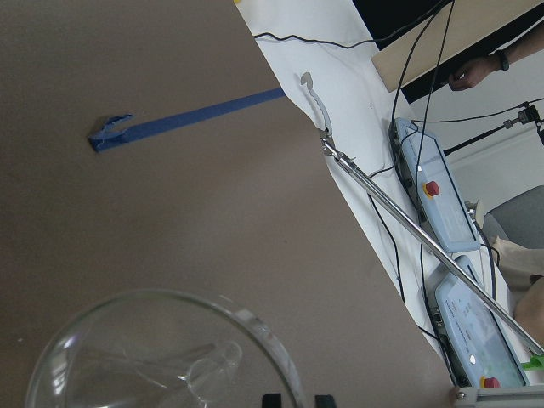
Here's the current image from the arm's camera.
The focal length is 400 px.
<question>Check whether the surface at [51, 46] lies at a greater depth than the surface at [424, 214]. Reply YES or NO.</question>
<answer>NO.</answer>
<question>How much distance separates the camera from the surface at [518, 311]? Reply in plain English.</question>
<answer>The picture puts the surface at [518, 311] at a depth of 98.0 cm.</answer>
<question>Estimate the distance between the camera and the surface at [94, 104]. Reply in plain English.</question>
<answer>The surface at [94, 104] sits 24.1 cm from the camera.</answer>
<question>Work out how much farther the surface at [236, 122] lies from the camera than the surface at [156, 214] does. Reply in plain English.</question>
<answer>From the viewpoint, the surface at [236, 122] is farther than the surface at [156, 214] by approximately 8.6 cm.</answer>
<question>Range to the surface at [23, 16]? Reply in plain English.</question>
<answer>The z-distance from the camera to the surface at [23, 16] is 22.9 cm.</answer>
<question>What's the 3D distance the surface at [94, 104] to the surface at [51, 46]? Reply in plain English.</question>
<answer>The surface at [94, 104] and the surface at [51, 46] are 4.1 cm apart.</answer>
